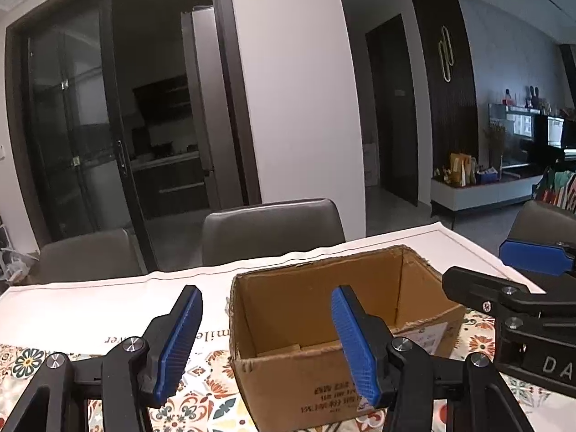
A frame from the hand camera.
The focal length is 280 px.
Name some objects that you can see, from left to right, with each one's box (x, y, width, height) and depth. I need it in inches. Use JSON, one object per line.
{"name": "dark gray chair", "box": [25, 229, 118, 55], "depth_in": 27.8}
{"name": "gray refrigerator", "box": [181, 6, 62, 205], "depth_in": 56.2}
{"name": "dark gray chair", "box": [202, 199, 143, 67], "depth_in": 28.6}
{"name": "dark wooden door", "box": [366, 15, 52, 191], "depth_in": 107.1}
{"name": "gold wall decoration", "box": [438, 26, 16, 57], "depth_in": 72.8}

